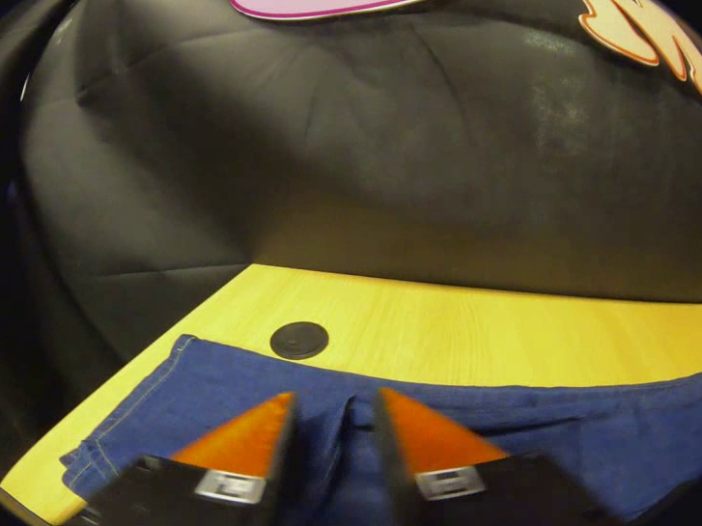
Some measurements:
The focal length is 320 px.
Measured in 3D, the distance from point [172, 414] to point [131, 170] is thirty-seven centimetres.
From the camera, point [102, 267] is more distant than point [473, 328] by fourteen centimetres.
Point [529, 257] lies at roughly twenty-nine centimetres from the camera.
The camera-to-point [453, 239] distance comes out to thirty-one centimetres.
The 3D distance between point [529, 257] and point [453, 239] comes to nine centimetres.
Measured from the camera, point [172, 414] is seventeen centimetres away.
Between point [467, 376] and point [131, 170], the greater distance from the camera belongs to point [131, 170].
